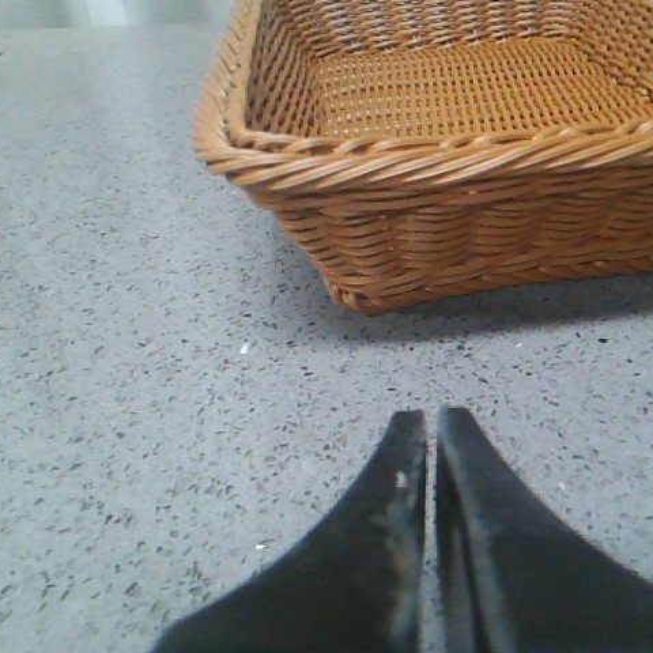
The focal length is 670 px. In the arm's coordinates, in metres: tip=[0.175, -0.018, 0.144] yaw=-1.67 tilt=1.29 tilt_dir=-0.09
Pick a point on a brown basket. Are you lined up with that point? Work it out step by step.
Brown basket: pixel (440, 146)
Spot straight below the gripper: (421, 608)
Error right in the image ≈ 0.004 m
Error up in the image ≈ 0.085 m
Image right, in the arm's axes = (cos(yaw), sin(yaw)) = (cos(-1.67), sin(-1.67)) = (-0.099, -0.995)
Image up, in the arm's axes = (-sin(yaw), cos(yaw)) = (0.995, -0.099)
Move = error right × image right + error up × image up = 0.004 × (-0.099, -0.995) + 0.085 × (0.995, -0.099) = (0.084, -0.012) m
New position = tip + move = (0.175, -0.018) + (0.084, -0.012) = (0.259, -0.030) m
Length of the move = √(0.084² + (-0.012)²) = 0.085 m
Lined up (within 0.02 m)? 0.085 ≥ 0.02, so no
